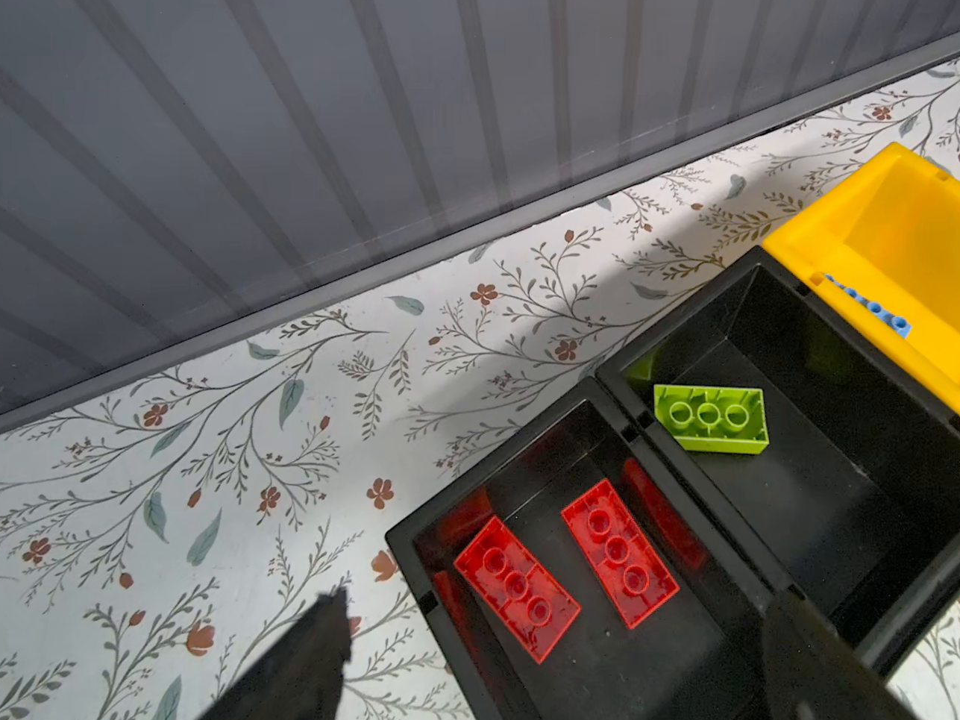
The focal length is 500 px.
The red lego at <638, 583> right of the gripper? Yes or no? yes
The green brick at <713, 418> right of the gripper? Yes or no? yes
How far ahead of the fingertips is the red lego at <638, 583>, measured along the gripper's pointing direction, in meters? 0.117 m
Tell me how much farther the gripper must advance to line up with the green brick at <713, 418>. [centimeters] 18.3 cm
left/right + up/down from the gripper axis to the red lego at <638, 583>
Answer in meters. 0.046 m right; 0.139 m down
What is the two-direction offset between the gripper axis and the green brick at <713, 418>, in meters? 0.097 m right; 0.089 m down
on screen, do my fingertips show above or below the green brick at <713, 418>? below
